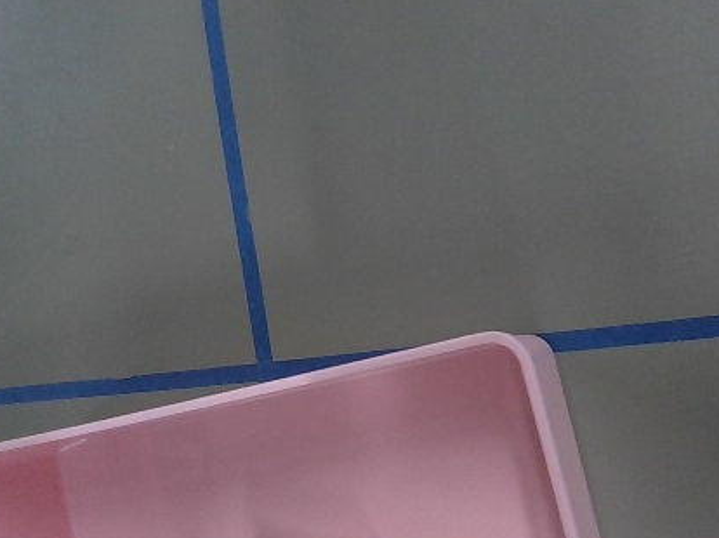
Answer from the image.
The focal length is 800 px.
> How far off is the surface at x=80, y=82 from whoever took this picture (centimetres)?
roughly 47.5 cm
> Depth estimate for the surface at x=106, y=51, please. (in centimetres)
roughly 46.7 cm
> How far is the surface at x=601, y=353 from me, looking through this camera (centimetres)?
roughly 36.4 cm
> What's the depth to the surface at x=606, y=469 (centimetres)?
roughly 36.5 cm
